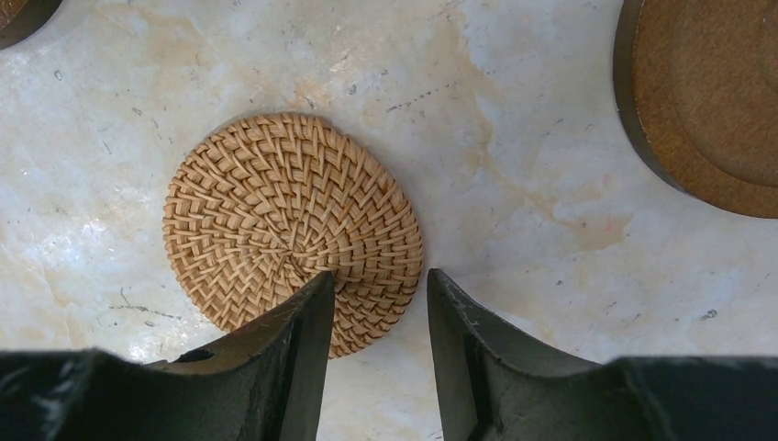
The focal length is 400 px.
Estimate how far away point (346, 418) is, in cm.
18.4
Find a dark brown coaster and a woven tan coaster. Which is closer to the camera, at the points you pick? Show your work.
Dark brown coaster: at (695, 52), depth ≈ 11.1 cm
Woven tan coaster: at (287, 207), depth ≈ 14.2 cm
Comparison: 11.1 < 14.2
Closer to the camera: dark brown coaster
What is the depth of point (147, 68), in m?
0.134
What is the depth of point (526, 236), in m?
0.145
